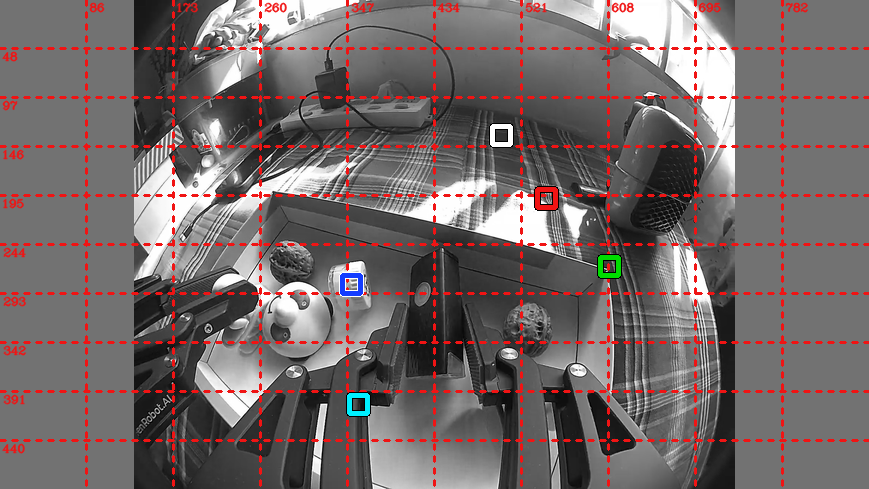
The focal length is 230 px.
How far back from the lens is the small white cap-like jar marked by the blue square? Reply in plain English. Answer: I'd estimate 112 mm.
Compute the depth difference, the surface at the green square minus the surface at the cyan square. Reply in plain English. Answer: by 98 mm
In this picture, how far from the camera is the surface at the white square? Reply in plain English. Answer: It's about 278 mm away.
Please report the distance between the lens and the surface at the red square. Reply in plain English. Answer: About 199 mm from the camera.
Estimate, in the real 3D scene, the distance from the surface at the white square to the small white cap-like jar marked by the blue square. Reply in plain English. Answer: Approximately 277 mm.
